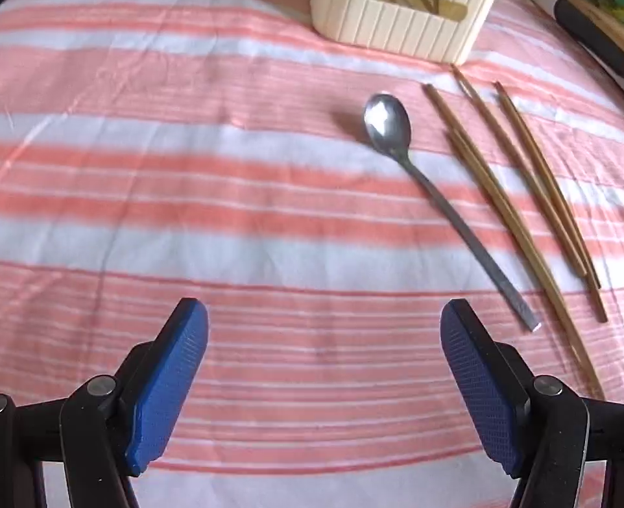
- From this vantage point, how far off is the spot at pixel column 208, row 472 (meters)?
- About 0.133 m.
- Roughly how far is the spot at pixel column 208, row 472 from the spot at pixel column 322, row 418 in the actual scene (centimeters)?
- 5.1 cm or so.
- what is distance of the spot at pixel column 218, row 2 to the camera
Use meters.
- Roughly 0.320 m.
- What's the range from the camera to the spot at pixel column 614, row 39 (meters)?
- It's 0.462 m away.
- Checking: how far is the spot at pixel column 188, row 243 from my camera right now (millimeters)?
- 186 mm.
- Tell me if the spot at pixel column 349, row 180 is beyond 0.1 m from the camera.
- yes
